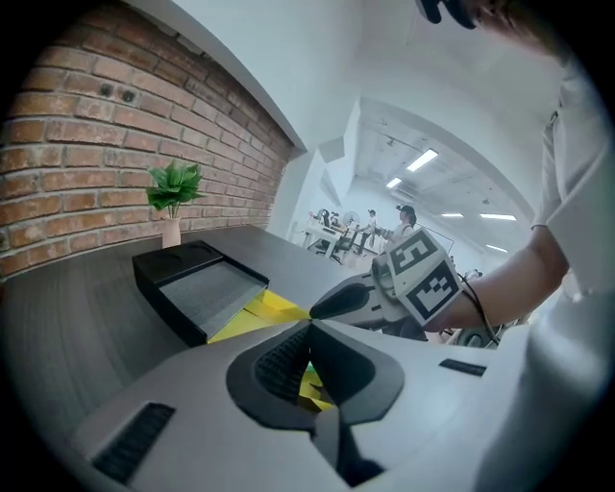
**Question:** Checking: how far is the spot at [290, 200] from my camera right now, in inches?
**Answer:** I'd say 46.2 in.

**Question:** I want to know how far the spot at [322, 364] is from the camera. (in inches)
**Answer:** About 3.2 in.

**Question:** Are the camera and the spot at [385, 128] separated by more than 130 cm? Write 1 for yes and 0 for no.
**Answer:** 1

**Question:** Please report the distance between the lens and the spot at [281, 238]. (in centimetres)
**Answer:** Close to 97.3 cm.

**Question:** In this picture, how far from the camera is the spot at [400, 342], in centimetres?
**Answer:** Its depth is about 6.1 cm.

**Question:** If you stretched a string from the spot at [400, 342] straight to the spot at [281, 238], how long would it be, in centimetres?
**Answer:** About 94.6 cm.

